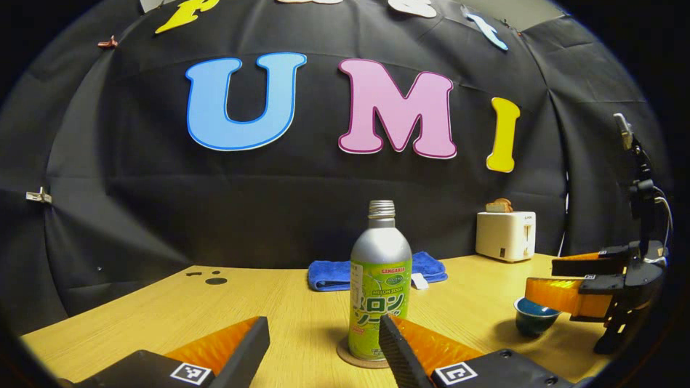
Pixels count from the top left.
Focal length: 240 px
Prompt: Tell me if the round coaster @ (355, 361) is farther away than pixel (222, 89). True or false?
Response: False.

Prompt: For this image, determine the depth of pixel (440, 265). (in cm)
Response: 53.7 cm.

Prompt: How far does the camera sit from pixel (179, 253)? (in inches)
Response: 19.4 in.

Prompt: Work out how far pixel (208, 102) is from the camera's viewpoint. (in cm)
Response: 46.4 cm.

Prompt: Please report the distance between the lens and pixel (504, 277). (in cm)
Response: 44.0 cm.

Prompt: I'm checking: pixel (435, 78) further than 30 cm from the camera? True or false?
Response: True.

